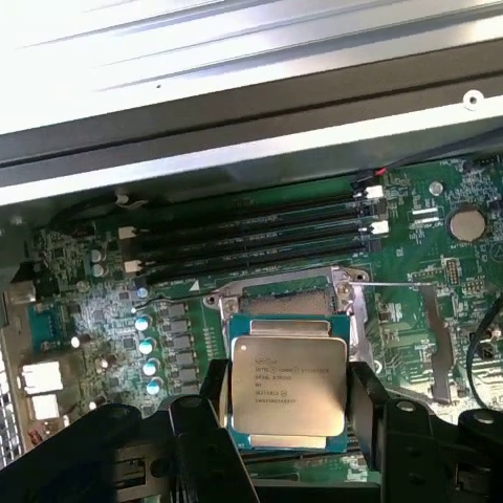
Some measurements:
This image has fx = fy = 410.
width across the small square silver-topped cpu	0.039 m
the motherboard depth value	0.253 m
